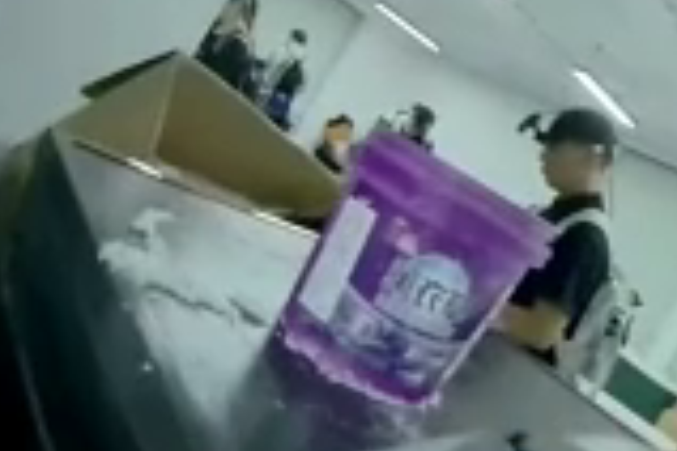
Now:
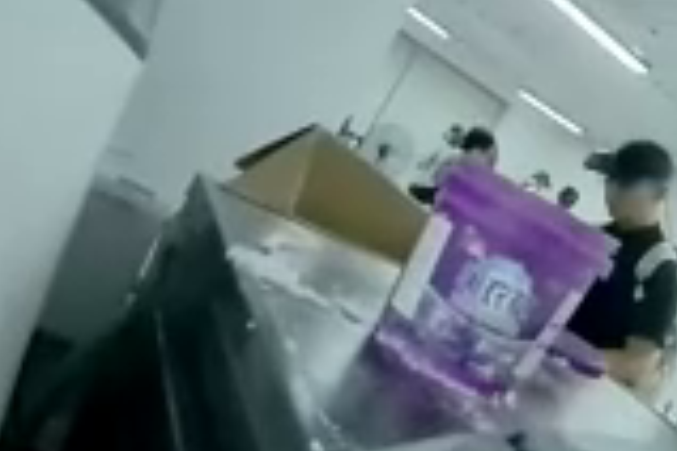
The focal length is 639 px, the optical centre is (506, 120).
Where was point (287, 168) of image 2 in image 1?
[144, 100]
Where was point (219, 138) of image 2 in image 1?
[65, 68]
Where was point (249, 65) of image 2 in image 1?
out of view
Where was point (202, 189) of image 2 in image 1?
[53, 148]
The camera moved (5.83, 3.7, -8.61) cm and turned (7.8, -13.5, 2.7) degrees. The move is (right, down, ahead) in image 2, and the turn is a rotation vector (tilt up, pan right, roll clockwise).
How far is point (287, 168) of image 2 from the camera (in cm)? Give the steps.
In image 1: (144, 100)
Lens distortion: too large to triangulate
Depth ≈ 110.6 cm
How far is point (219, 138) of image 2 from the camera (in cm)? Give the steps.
In image 1: (65, 68)
Lens distortion: too large to triangulate
Depth ≈ 157.4 cm
